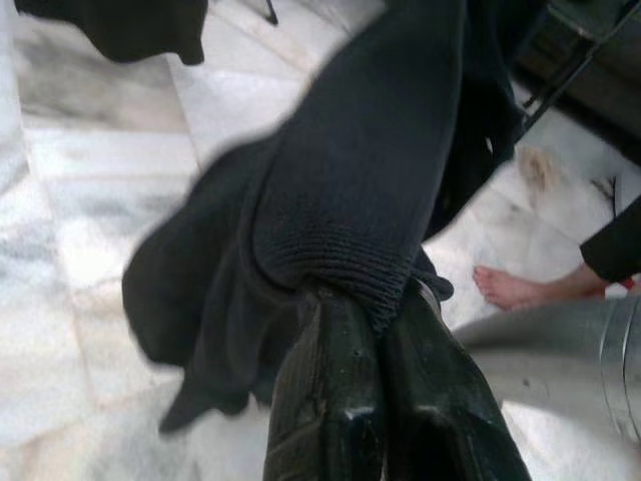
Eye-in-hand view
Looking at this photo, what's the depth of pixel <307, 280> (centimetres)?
Around 8.6 cm.
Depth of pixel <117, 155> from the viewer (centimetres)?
Around 82.6 cm.
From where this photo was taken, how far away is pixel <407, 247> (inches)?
Around 3.4 in.
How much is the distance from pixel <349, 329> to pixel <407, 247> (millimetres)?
Around 26 mm.
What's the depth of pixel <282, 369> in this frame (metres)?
Around 0.068 m.
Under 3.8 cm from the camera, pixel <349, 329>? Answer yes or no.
No.
